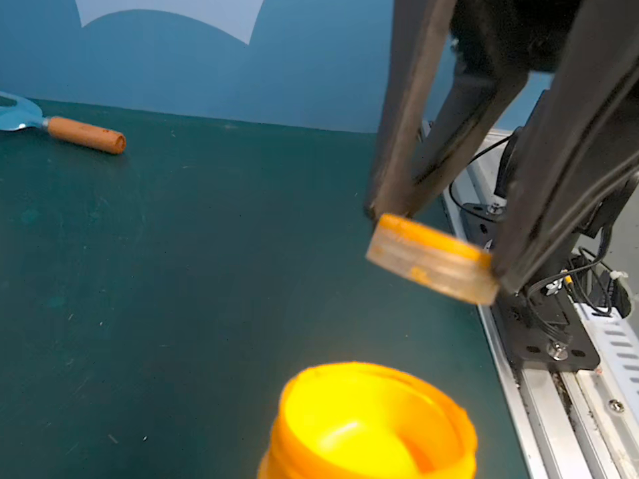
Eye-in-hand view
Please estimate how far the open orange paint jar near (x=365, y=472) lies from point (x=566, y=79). about 8.5 cm
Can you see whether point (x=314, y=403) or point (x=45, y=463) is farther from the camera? point (x=45, y=463)
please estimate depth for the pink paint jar not visible
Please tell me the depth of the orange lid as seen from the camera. about 10.7 cm
